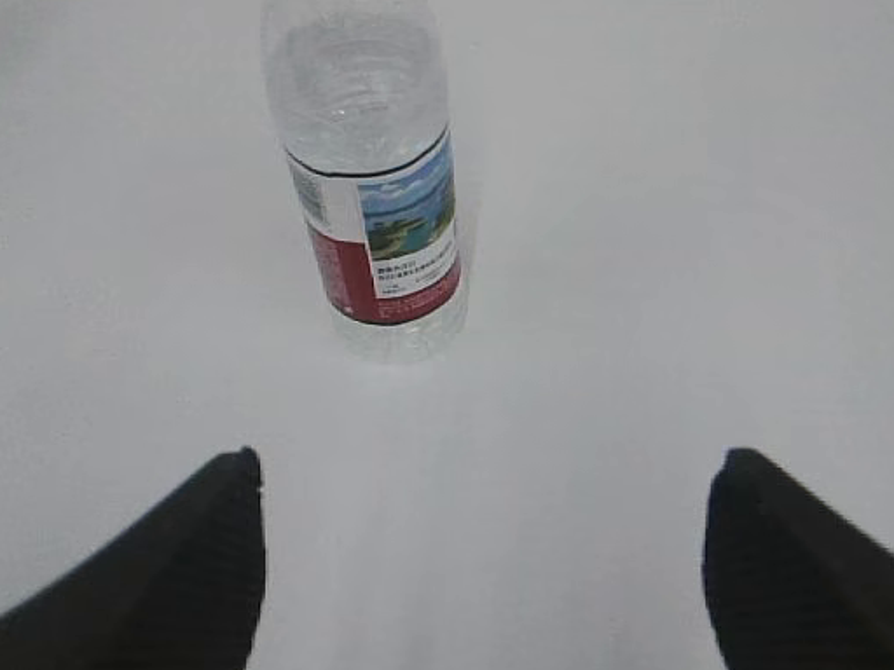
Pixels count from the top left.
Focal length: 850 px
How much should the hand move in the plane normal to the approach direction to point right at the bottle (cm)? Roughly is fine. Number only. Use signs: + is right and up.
(-4, +3)
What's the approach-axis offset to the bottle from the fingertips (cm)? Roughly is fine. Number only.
18
